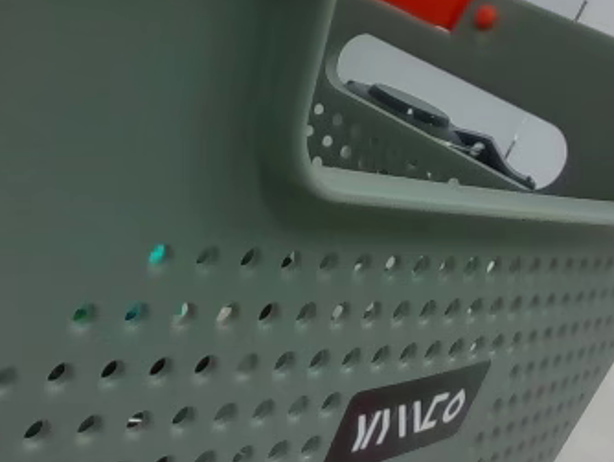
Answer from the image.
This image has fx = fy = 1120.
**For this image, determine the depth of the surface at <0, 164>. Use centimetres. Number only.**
13.4

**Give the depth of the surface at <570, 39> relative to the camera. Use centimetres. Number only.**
42.4

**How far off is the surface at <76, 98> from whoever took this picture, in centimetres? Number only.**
13.7

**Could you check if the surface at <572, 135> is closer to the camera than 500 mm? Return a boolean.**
true

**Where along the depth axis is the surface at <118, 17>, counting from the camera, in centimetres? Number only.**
13.5

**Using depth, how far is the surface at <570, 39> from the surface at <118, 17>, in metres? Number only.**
0.316

